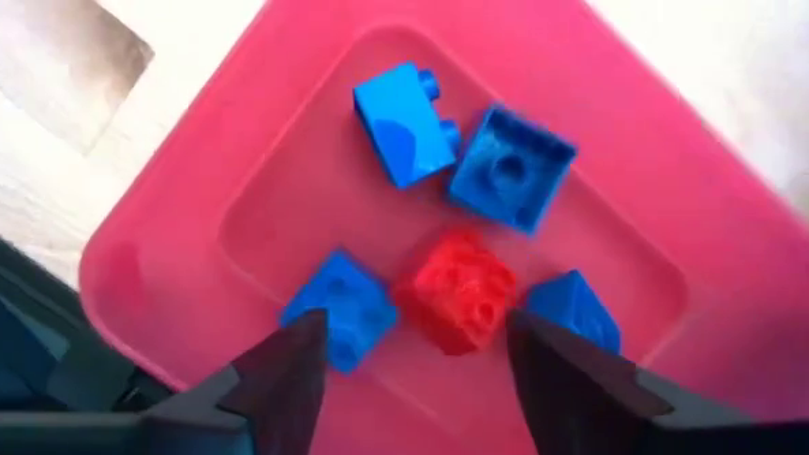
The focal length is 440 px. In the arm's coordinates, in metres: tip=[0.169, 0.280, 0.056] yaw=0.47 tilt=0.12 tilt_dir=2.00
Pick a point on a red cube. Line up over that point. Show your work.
Red cube: at (463, 295)
Going straight down, the gripper lands at: (408, 277)
Gap right in the picture ≈ 0.018 m
Gap up in the picture ≈ -0.005 m
Picture right, in the arm's axes = (cos(yaw), sin(yaw)) = (cos(0.47), sin(0.47)) = (0.892, 0.453)
Picture up, in the arm's axes = (-sin(yaw), cos(yaw)) = (-0.453, 0.892)
Move = gap right × picture right + gap up × picture up = 0.018 × (0.892, 0.453) + (-0.005) × (-0.453, 0.892) = (0.018, 0.004) m
Target = tip + move = (0.169, 0.280) + (0.018, 0.004) = (0.187, 0.284) m
Length of the move = √(0.018² + 0.004²) = 0.018 m
Lined up before moving (within 0.02 m)? 0.018 < 0.02, so yes
